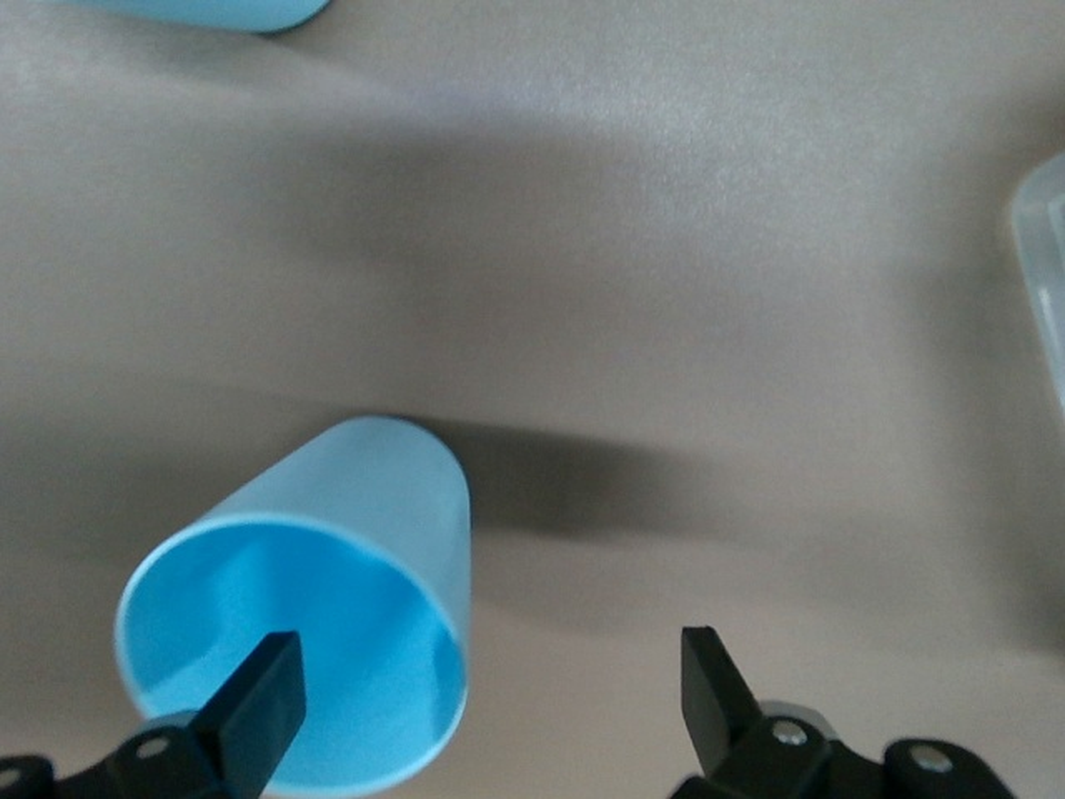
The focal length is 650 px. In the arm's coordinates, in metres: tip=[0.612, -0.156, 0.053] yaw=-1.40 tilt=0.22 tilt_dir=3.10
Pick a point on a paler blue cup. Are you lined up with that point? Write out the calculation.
Paler blue cup: pixel (212, 590)
Going straight down, the gripper lands at: (512, 513)
Gap right in the image ≈ -0.075 m
Gap up in the image ≈ 0.008 m, ignoring height (the point only appears below the landing spot because of the viewpoint)
Image right, in the arm's axes = (cos(yaw), sin(yaw)) = (cos(-1.40), sin(-1.40)) = (0.170, -0.985)
Image up, in the arm's axes = (-sin(yaw), cos(yaw)) = (0.985, 0.170)
Move = gap right × image right + gap up × image up = -0.075 × (0.170, -0.985) + 0.008 × (0.985, 0.170) = (-0.005, 0.075) m
Target = tip + move = (0.612, -0.156) + (-0.005, 0.075) = (0.607, -0.081) m
Distance to move = √((-0.005)² + 0.075²) = 0.075 m
Lined up (within 0.02 m)? 0.075 ≥ 0.02, so no
